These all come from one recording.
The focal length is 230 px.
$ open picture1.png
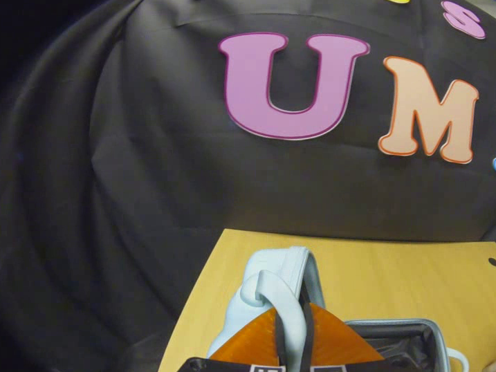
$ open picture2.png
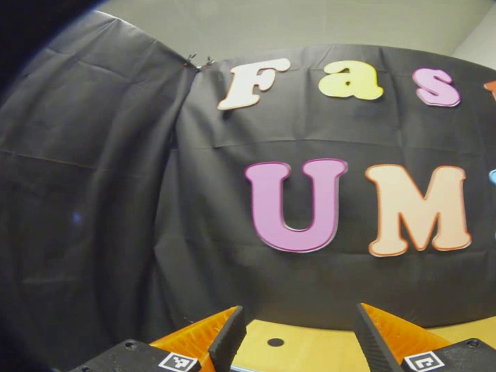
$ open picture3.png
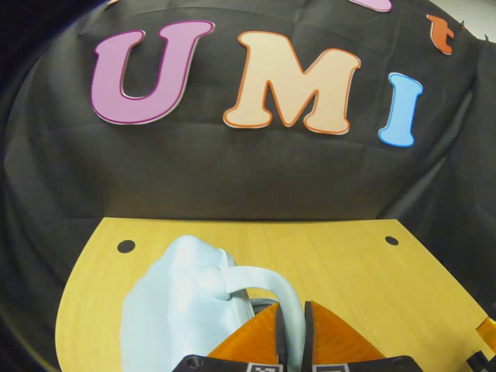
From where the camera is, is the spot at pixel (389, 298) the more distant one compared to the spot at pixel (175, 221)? No
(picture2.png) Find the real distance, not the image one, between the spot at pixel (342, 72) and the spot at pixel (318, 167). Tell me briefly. They're about 0.479m apart.
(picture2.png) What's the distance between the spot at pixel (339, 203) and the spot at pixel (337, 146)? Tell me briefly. roughly 0.199m
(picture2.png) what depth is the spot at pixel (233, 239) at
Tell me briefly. The camera is 0.704m from the spot at pixel (233, 239).
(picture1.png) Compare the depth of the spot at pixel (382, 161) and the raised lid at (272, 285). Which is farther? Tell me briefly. The spot at pixel (382, 161), by depth.
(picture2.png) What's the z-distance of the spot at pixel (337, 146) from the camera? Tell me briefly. It's about 0.614m away.
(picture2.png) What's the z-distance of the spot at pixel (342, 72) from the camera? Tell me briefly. Approximately 0.695m.
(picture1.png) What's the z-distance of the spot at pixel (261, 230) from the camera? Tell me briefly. Approximately 0.667m.
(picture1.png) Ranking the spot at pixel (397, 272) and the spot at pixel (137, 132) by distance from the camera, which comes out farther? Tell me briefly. The spot at pixel (137, 132) is deeper.
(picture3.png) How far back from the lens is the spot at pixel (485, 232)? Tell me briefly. The spot at pixel (485, 232) sits about 0.473m away.
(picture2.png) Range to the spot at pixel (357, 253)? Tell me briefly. Around 0.532m.
